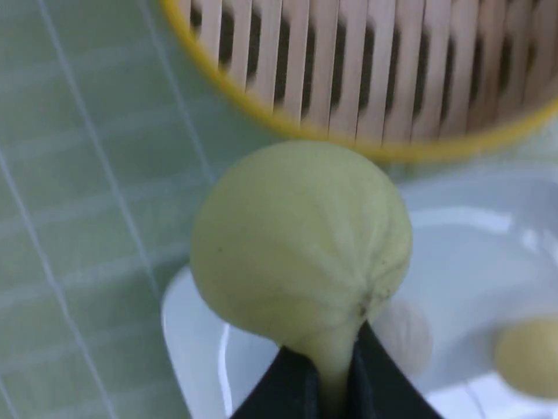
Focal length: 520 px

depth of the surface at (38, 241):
10.9 inches
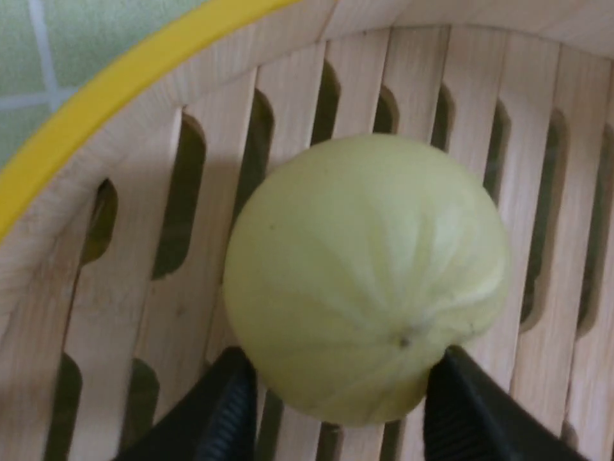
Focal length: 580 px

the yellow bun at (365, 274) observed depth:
3.9 inches
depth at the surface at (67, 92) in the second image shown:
5.6 inches
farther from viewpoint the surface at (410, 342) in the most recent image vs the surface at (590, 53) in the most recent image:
the surface at (590, 53) in the most recent image
